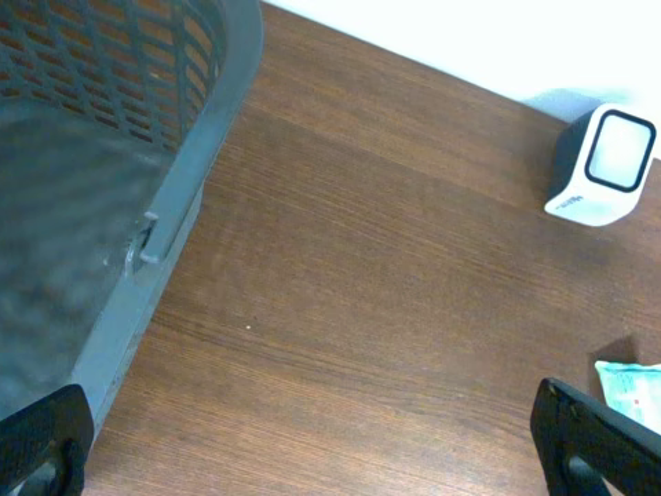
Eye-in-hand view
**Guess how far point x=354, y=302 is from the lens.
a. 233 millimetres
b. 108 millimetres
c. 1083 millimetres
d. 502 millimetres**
d

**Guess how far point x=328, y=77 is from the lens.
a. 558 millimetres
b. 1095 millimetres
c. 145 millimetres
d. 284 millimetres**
a

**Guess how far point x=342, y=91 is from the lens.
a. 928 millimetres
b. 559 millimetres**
b

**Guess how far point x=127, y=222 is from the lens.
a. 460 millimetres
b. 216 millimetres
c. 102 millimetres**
a

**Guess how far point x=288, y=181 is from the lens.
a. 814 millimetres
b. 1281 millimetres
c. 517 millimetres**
c

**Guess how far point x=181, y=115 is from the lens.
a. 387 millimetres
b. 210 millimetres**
a

